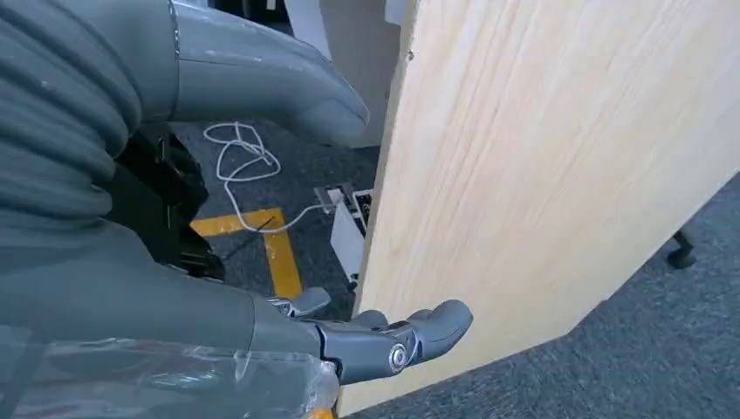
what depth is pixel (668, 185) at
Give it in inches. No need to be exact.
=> 20
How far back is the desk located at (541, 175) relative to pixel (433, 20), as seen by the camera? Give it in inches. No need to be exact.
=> 6
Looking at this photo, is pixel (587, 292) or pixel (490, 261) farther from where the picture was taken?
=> pixel (587, 292)
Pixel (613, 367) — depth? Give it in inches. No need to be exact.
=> 34
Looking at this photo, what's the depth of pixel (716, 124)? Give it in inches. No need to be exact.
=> 17
